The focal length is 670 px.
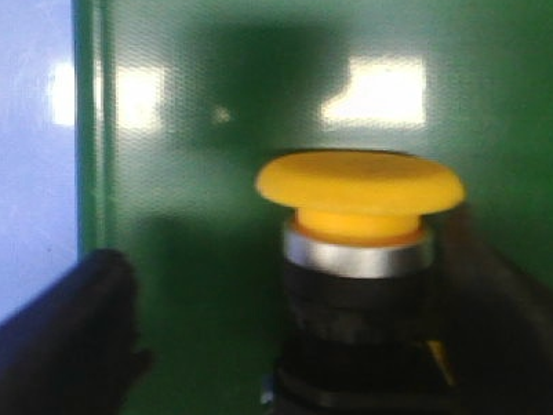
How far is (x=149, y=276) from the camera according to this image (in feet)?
0.509

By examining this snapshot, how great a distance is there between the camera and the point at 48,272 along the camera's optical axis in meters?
0.221

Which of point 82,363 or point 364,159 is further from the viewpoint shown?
point 364,159

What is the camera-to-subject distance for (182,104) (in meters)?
0.148

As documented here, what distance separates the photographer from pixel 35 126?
21.4 cm

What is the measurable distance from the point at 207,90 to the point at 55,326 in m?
0.066

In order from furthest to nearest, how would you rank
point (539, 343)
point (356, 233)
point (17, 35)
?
point (17, 35)
point (356, 233)
point (539, 343)

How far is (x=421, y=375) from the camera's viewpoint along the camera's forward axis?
127mm

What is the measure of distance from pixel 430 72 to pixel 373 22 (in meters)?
0.017

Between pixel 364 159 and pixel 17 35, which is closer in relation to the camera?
pixel 364 159

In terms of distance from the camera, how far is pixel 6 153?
0.706 ft

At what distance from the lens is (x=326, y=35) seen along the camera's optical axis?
145 mm

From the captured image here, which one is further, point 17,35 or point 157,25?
point 17,35

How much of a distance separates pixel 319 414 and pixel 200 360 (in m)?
0.044

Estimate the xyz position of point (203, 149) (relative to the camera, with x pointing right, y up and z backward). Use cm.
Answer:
(-1.6, 1.3, -15.0)

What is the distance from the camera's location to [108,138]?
0.150 meters

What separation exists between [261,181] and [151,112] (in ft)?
0.100

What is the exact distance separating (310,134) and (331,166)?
13 mm

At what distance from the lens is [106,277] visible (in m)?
0.114

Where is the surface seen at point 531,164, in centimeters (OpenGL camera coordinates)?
(5.7, 1.0, -15.1)

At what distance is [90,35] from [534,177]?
0.339 feet

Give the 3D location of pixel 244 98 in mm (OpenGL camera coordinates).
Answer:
(-7, 24, -148)

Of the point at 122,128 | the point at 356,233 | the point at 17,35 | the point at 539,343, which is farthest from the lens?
the point at 17,35
